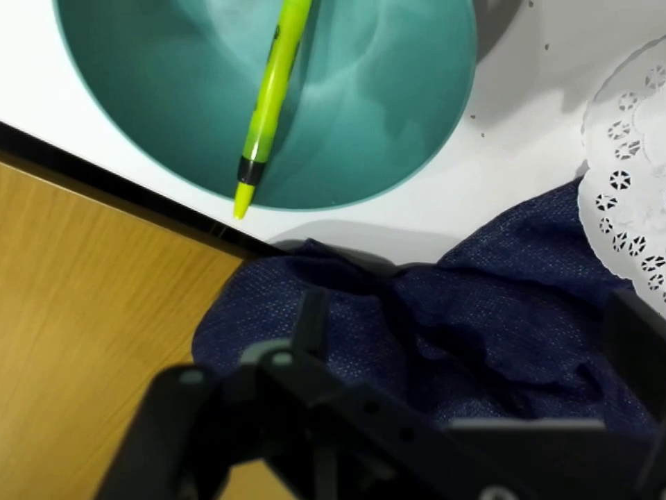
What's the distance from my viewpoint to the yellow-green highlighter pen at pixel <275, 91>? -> 25 centimeters
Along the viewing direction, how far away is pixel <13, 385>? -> 56 centimeters
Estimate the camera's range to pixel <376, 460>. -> 8 centimeters
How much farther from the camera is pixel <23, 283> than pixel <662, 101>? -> 13 centimeters
